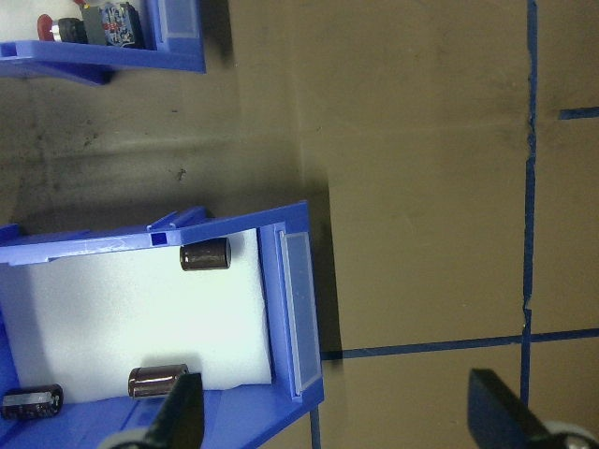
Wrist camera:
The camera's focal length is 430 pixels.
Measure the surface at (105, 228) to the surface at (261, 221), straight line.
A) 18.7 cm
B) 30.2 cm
A
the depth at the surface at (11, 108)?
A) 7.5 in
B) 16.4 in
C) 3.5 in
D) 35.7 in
B
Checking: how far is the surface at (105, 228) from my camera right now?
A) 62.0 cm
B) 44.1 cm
B
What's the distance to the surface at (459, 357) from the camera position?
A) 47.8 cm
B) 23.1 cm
A
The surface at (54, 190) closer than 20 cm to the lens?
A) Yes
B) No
B
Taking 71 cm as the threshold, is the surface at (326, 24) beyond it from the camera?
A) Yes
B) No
B
